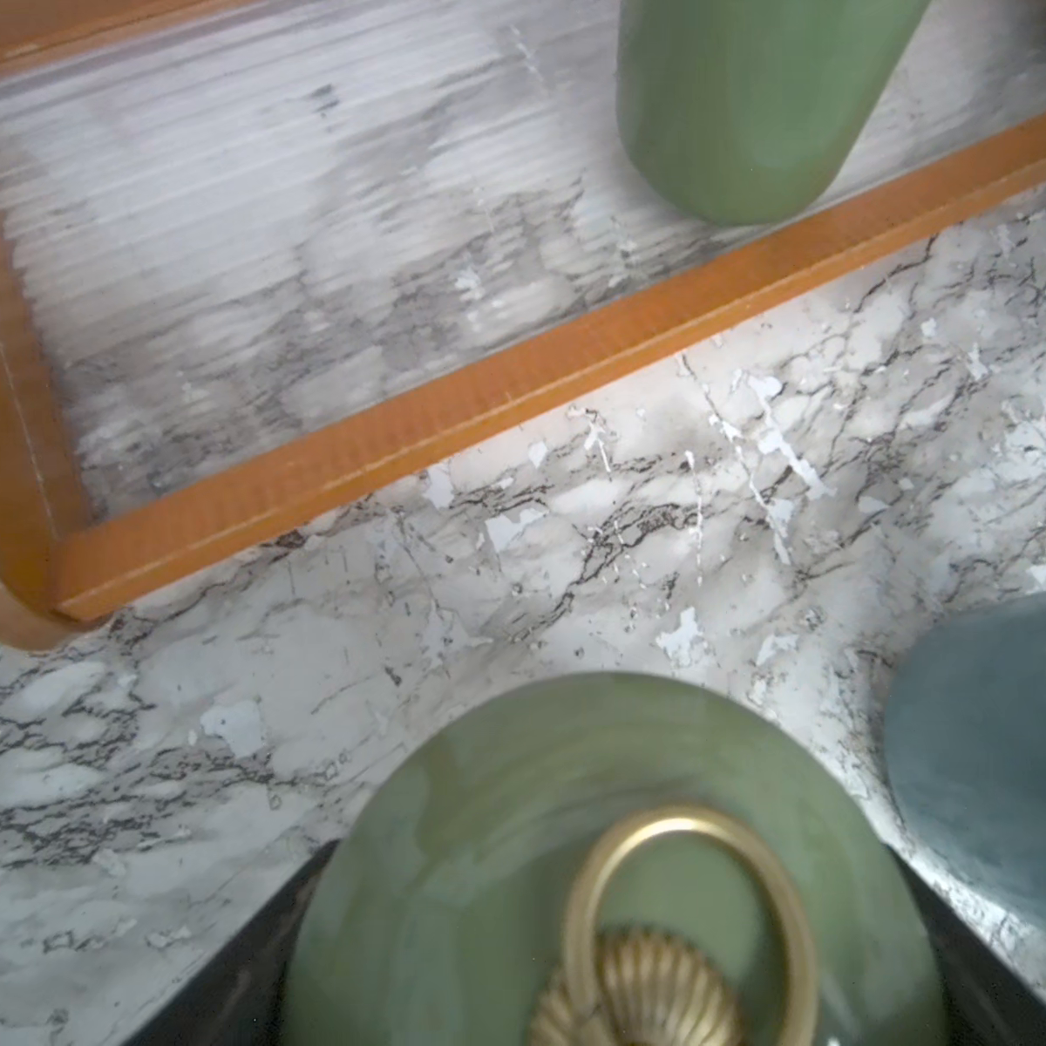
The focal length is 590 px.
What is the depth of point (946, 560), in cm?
18.1
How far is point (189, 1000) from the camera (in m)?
0.062
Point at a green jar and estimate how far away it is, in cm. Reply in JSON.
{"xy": [746, 81], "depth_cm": 13.4}
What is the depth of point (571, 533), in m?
0.175
